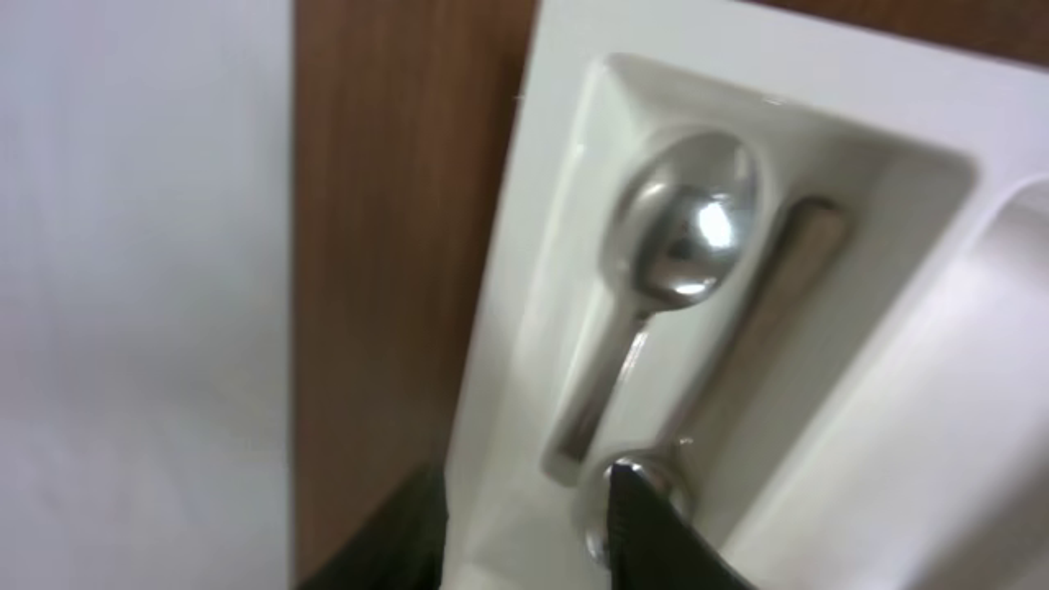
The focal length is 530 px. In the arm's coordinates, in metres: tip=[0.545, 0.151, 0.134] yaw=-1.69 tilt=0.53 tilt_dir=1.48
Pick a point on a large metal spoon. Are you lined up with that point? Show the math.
Large metal spoon: at (679, 236)
Spot straight below the gripper: (697, 262)
Gap right in the image: about -0.008 m
Gap up in the image: about 0.008 m
Image right, in the arm's axes = (cos(yaw), sin(yaw)) = (cos(-1.69), sin(-1.69)) = (-0.119, -0.993)
Image up, in the arm's axes = (-sin(yaw), cos(yaw)) = (0.993, -0.119)
Move = gap right * image right + gap up * image up = -0.008 * (-0.119, -0.993) + 0.008 * (0.993, -0.119) = (0.009, 0.007) m
New position = tip + move = (0.545, 0.151) + (0.009, 0.007) = (0.554, 0.158) m
Distance to move = sqrt(0.009^2 + 0.007^2) = 0.011 m
Lined up (within 0.02 m)? 0.011 < 0.02, so yes
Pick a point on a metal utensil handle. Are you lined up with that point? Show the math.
Metal utensil handle: at (617, 361)
Spot straight below the gripper: (697, 262)
Gap right in the image: about -0.028 m
Gap up in the image: about -0.053 m
Image right, in the arm's axes = (cos(yaw), sin(yaw)) = (cos(-1.69), sin(-1.69)) = (-0.119, -0.993)
Image up, in the arm's axes = (-sin(yaw), cos(yaw)) = (0.993, -0.119)
Move = gap right * image right + gap up * image up = -0.028 * (-0.119, -0.993) + (-0.053) * (0.993, -0.119) = (-0.049, 0.034) m
New position = tip + move = (0.545, 0.151) + (-0.049, 0.034) = (0.496, 0.185) m
Distance to move = sqrt((-0.049)^2 + 0.034^2) = 0.060 m
Lined up (within 0.02 m)? 0.060 >= 0.02, so no
